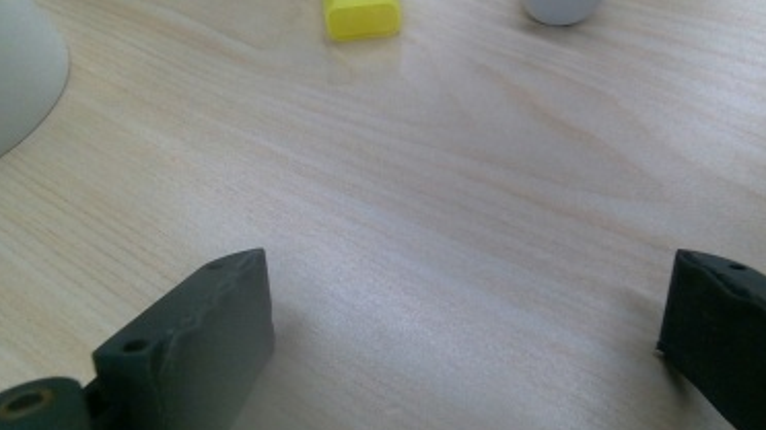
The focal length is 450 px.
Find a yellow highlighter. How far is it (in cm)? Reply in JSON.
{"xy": [351, 23], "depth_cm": 14.0}
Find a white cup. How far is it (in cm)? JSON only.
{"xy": [29, 52], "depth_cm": 12.6}
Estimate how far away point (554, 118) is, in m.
0.13
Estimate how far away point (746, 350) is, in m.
0.07
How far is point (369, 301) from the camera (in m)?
0.10
